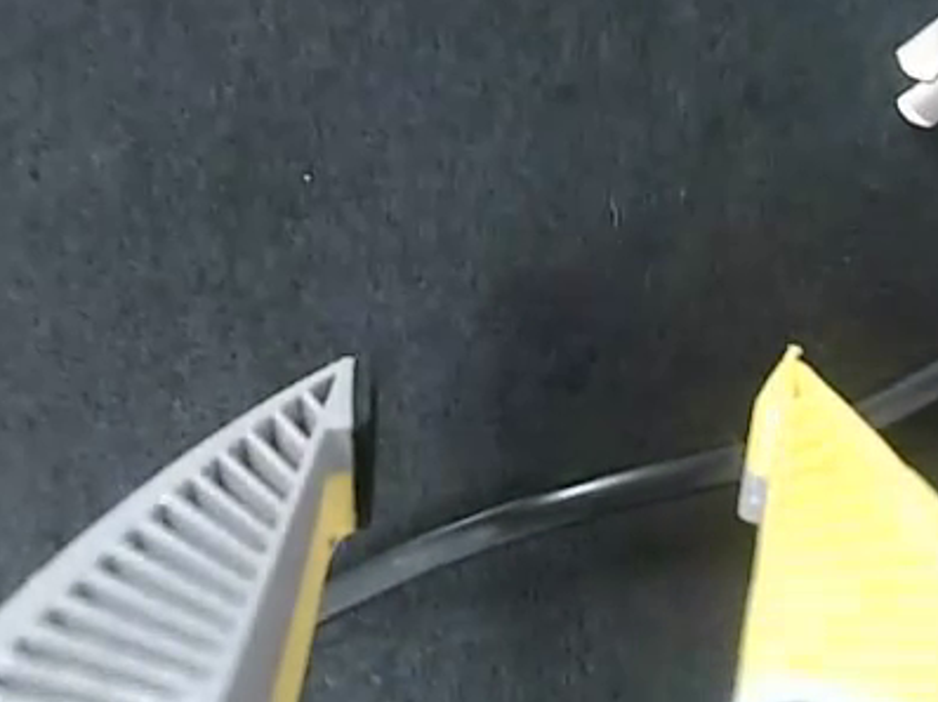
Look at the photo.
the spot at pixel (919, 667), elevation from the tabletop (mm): 75
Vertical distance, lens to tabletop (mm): 158
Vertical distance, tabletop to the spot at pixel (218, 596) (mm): 68
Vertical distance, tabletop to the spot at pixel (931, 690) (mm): 77
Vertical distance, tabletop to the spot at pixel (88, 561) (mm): 67
